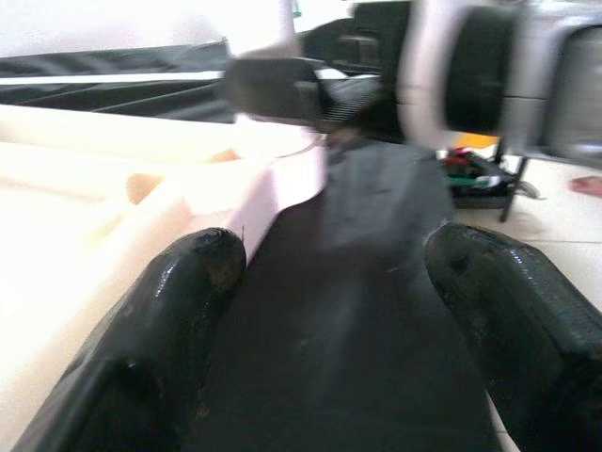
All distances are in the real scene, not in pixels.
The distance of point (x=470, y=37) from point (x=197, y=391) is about 13.2 cm.
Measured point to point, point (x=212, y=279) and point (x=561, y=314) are 6.3 cm apart.
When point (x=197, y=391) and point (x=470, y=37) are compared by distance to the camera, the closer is point (x=197, y=391).
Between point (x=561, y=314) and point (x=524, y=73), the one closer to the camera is point (x=561, y=314).
